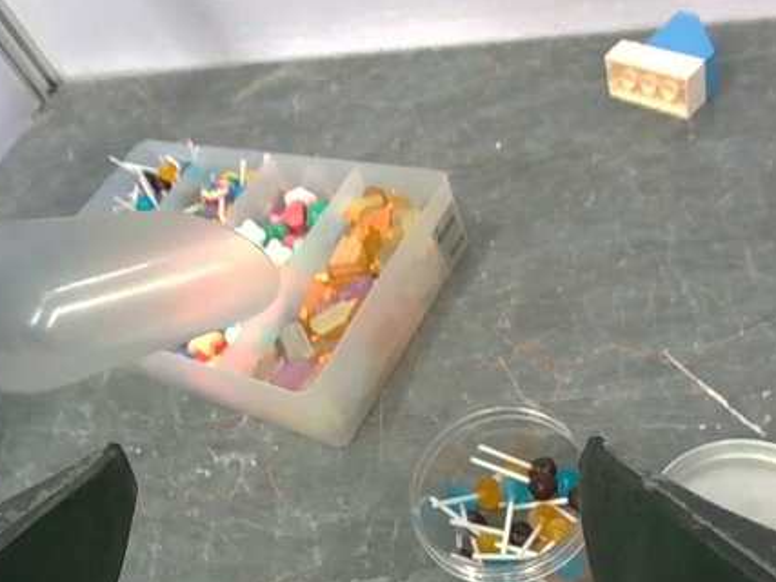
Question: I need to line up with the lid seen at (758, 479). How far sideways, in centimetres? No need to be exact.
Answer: 18cm right

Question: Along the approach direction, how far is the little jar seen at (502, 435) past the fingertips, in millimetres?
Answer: 159mm

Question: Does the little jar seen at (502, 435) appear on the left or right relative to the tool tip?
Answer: right

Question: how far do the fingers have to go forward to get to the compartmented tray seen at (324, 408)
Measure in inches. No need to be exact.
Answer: 7in

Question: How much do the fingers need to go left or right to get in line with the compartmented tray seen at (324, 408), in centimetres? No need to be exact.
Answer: 2cm left

